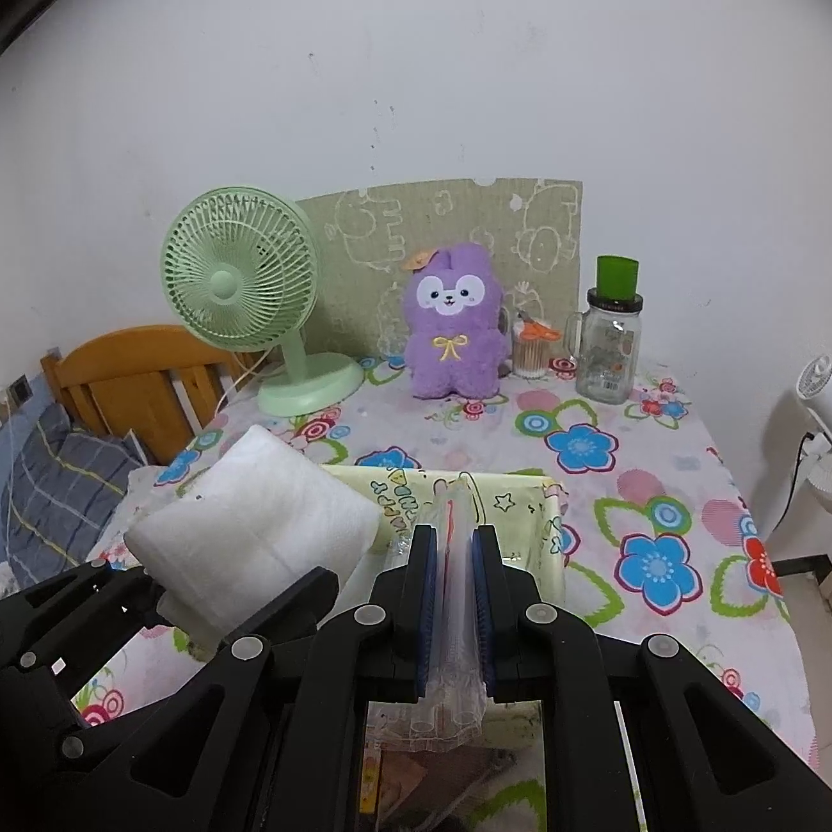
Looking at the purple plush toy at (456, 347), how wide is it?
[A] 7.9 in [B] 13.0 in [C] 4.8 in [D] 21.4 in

C

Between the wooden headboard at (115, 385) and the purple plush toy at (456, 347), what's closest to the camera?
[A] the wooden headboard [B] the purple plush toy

B

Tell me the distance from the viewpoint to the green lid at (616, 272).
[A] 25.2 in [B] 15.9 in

B

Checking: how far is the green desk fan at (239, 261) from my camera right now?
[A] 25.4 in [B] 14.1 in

B

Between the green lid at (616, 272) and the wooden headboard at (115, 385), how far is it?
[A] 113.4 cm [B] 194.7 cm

A

